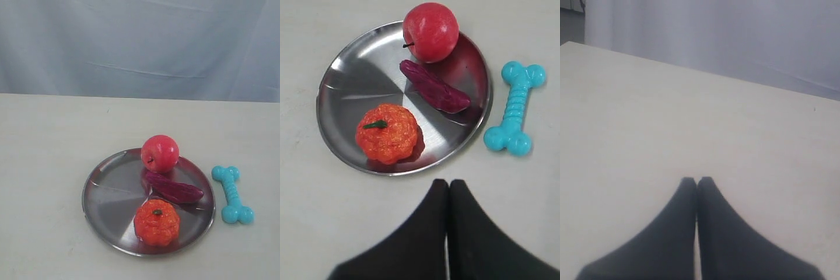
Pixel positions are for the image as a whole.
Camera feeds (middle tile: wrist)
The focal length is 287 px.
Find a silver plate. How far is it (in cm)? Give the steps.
Location: (349, 82)
Edge pixels: (320, 84), (488, 117)
Apparent span = √((488 - 320)² + (117 - 84)²) = 171 px
Real span ≈ 26.0 cm
Depth = focal length · real span / apparent span = 287 · 26.0 / 171 = 43.6 cm
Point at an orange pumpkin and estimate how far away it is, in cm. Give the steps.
Location: (386, 133)
Edge pixels: (361, 149), (415, 119)
Apparent span = √((415 - 361)² + (149 - 119)²) = 62 px
Real span ≈ 7.8 cm
Depth = focal length · real span / apparent span = 287 · 7.8 / 62 = 36.1 cm
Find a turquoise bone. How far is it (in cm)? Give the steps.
Location: (516, 106)
Edge pixels: (506, 149), (523, 65)
Apparent span = √((523 - 506)² + (149 - 65)²) = 86 px
Real span ≈ 11.8 cm
Depth = focal length · real span / apparent span = 287 · 11.8 / 86 = 39.4 cm
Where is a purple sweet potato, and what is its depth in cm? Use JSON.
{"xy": [434, 86], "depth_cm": 39.0}
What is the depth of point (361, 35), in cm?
46.7
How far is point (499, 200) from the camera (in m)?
0.352
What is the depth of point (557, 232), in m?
0.328
